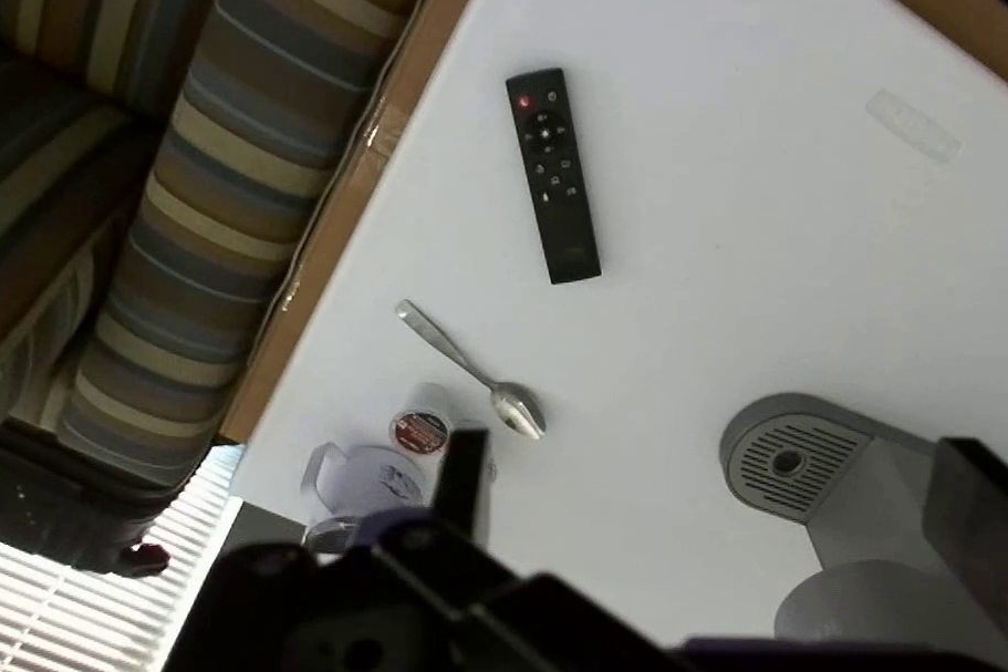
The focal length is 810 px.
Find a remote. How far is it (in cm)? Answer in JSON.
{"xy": [538, 96], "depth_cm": 53.7}
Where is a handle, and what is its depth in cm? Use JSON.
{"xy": [411, 314], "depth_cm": 62.3}
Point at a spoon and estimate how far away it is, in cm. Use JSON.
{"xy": [513, 403], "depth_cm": 65.1}
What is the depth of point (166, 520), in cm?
111.8
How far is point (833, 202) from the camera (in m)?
0.597
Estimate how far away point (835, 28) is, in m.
0.536
